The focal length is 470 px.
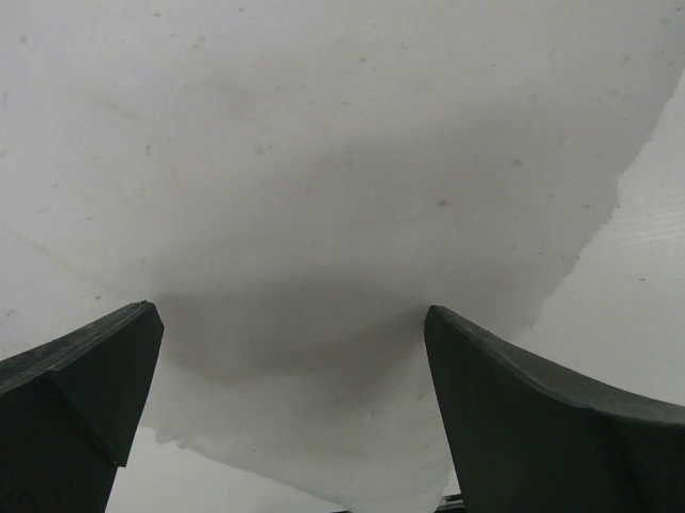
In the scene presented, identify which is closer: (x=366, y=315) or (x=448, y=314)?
(x=448, y=314)

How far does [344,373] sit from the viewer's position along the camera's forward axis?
6.77 inches

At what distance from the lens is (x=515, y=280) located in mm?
167

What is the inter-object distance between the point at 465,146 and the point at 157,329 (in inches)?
4.43

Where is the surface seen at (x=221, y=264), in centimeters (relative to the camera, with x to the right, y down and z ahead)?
(-4.1, 0.3, 15.3)

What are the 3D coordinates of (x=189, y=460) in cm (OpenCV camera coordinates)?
(-12.4, 16.6, 36.4)

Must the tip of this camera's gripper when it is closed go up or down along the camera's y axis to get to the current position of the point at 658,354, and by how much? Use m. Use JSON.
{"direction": "down", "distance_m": 0.050}

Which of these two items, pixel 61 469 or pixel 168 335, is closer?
pixel 61 469

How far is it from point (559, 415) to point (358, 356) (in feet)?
0.329

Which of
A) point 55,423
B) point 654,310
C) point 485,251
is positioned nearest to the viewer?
point 55,423

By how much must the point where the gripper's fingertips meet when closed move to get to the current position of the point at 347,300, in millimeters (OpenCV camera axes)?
(18, -3, 10)

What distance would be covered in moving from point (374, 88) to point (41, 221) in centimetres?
12.7

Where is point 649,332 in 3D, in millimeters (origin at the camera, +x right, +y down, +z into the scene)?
(211, 53, 336)

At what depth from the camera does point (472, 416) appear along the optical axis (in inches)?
4.27

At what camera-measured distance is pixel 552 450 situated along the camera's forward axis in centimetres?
7.4

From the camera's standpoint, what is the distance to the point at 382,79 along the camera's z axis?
0.135 m

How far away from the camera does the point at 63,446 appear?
8.9 cm

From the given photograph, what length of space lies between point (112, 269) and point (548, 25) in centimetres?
15.8

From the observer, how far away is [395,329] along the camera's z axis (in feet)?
0.537

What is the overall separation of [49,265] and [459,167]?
0.148 meters

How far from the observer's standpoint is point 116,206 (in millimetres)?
153

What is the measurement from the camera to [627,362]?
0.339 m

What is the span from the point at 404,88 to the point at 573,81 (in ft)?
0.171

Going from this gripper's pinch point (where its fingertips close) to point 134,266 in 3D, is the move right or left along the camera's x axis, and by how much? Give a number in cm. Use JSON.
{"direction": "left", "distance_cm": 5.6}

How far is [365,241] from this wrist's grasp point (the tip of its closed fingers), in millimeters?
34

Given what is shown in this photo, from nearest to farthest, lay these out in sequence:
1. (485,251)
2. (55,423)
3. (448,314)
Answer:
(55,423)
(448,314)
(485,251)

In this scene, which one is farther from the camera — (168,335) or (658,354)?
(658,354)
